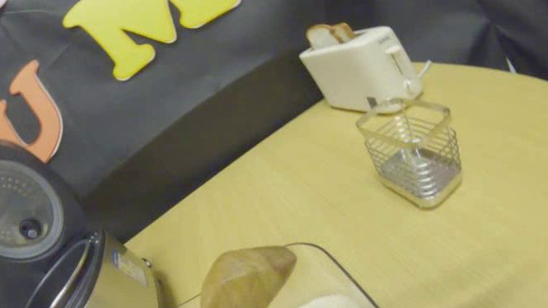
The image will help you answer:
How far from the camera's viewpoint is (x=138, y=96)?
587 mm

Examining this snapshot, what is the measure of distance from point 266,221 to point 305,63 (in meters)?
0.418

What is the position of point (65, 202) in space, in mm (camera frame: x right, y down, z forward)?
(-327, 68, 332)

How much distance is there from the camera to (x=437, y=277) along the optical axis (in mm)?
206

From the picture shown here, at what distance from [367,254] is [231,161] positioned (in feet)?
1.582

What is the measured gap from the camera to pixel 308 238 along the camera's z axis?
1.135 feet

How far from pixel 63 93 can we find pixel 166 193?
0.431m

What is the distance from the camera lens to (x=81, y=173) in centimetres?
59.3

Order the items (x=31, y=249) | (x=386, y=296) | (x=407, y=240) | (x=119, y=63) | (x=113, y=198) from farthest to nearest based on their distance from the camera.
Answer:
1. (x=113, y=198)
2. (x=119, y=63)
3. (x=31, y=249)
4. (x=407, y=240)
5. (x=386, y=296)

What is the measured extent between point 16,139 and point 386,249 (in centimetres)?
91.1

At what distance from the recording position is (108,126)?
23.06 inches

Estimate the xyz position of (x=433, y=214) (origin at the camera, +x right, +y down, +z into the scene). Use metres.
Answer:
(0.193, 0.066, 0.277)

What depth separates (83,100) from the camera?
55.5 centimetres

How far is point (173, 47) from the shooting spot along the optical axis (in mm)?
571

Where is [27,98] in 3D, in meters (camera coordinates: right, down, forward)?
(-0.647, -0.236, 0.508)

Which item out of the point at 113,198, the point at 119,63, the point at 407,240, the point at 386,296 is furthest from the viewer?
the point at 113,198

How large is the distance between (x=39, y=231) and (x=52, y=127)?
38.3 cm

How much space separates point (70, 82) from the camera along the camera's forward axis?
1.755 ft

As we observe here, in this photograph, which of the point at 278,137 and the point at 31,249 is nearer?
the point at 31,249

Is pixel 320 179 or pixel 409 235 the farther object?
pixel 320 179

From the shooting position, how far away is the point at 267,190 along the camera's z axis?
0.501 metres

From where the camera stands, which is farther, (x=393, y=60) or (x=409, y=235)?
(x=393, y=60)

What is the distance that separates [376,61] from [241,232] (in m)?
0.411
